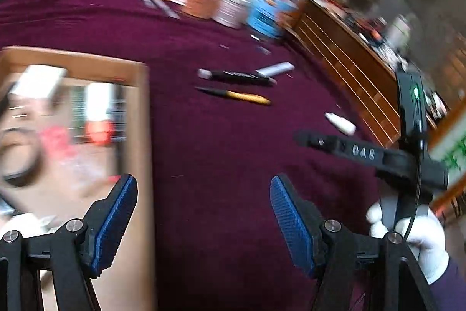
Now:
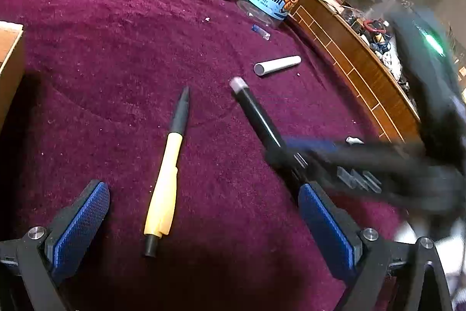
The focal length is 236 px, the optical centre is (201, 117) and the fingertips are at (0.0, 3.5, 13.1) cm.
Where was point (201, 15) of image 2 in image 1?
[220, 44]
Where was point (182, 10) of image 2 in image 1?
[208, 42]
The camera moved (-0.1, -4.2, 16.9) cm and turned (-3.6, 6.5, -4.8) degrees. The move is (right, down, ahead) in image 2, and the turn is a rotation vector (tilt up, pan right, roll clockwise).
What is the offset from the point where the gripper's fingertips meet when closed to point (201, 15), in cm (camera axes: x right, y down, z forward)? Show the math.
Same point in image 1: (220, 44)
Lens distortion: too large to triangulate
Depth by eye ≈ 30.5 cm
Right of the camera ≈ 0.0 cm
Down from the camera ≈ -14.0 cm
From the fingertips = (right, down, depth) - fingertips = (0.0, -14.0, 30.5) - (0.0, 3.5, 13.1) = (0.0, -17.5, 17.4) cm
Would closing now pinch that exact spot? no
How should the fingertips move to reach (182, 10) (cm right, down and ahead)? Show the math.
Same point in image 1: (208, 42)
Lens distortion: too large to triangulate
Depth by eye ≈ 28.7 cm
Right of the camera ≈ -2.5 cm
Down from the camera ≈ -14.0 cm
From the fingertips = (right, down, depth) - fingertips = (-2.5, -14.0, 28.7) - (0.0, 3.5, 13.1) = (-2.5, -17.5, 15.6) cm
Would closing now pinch that exact spot? no
